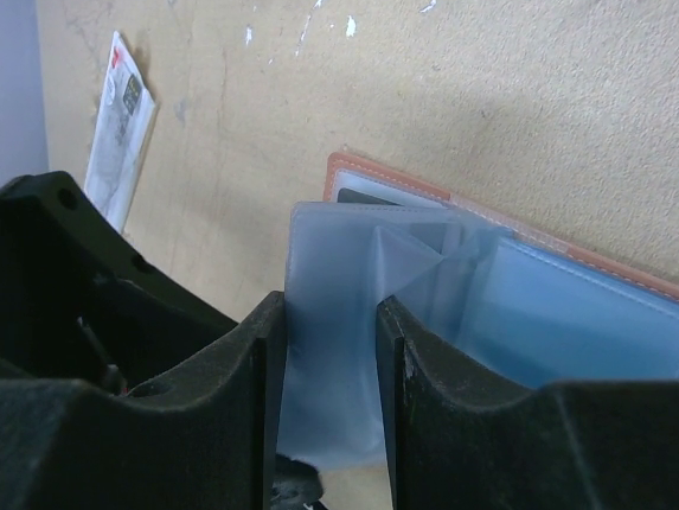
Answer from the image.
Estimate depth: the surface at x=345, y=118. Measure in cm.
19.0 centimetres.
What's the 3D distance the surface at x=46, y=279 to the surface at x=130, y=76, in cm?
22.5 centimetres.
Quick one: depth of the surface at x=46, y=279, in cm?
15.1 centimetres.
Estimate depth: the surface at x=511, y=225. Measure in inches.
5.8 inches.
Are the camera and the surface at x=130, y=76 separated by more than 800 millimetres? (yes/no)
No.
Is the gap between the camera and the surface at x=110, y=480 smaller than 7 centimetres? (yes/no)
Yes.
